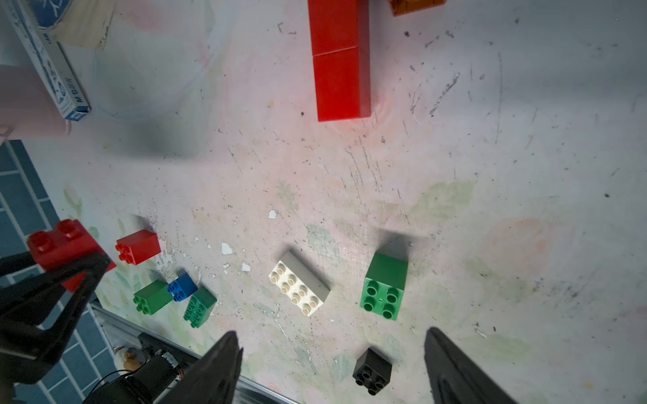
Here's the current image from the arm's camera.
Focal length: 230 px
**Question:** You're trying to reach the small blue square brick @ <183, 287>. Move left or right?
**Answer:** Left

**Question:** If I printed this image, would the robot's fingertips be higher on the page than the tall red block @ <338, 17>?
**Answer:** No

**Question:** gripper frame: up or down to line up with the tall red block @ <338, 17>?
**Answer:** Up

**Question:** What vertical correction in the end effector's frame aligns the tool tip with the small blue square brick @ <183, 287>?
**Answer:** Down: 16.9 centimetres

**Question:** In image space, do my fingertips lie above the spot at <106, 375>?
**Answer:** Yes

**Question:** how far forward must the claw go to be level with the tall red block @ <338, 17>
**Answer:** 11.3 centimetres

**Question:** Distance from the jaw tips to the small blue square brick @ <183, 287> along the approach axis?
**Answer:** 19.8 centimetres

